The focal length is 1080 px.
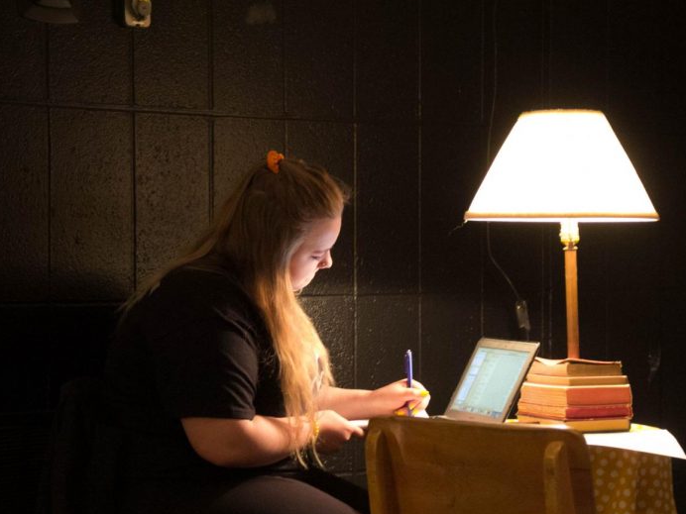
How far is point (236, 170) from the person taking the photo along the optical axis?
10.2 feet

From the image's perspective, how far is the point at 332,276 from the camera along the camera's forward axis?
10.6 feet

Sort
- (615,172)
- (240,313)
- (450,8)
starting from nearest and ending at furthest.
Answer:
(240,313) → (615,172) → (450,8)

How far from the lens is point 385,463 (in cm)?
199

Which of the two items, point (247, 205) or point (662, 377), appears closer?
point (247, 205)

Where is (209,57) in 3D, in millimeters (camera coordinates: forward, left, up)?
(3057, 377, 564)

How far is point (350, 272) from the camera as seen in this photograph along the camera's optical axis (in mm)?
3253

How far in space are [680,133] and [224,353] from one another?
2061 millimetres

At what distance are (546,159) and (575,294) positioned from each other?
1.34 feet

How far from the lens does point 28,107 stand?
2850mm

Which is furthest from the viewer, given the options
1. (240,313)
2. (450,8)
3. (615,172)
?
(450,8)

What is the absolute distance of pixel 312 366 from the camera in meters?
2.53

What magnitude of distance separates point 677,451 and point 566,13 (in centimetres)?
154

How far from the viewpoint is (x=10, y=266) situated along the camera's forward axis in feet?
9.34

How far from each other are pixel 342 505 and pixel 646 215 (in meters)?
1.12

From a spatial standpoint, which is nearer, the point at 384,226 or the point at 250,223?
the point at 250,223

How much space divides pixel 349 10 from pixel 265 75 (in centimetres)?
34

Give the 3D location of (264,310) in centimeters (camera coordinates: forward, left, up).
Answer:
(238, 17, -12)

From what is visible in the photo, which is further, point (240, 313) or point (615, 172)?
point (615, 172)

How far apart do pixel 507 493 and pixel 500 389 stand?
2.96ft

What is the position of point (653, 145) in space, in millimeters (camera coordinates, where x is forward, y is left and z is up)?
(3594, -1047, 378)

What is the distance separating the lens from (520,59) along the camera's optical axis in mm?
3442

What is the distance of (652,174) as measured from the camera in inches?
142
